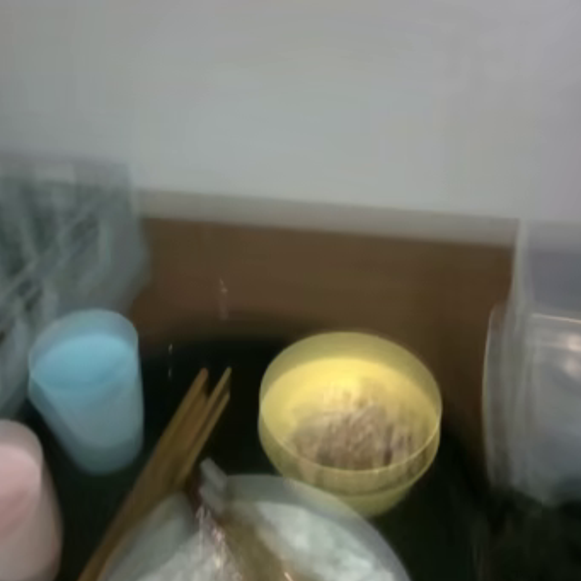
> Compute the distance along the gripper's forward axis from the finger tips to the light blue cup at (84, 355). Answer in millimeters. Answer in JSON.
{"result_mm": 292}
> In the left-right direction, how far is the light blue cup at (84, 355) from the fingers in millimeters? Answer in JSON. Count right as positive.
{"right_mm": -97}
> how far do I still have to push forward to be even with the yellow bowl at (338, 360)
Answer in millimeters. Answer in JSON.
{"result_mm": 299}
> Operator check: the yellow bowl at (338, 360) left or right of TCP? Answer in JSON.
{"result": "right"}
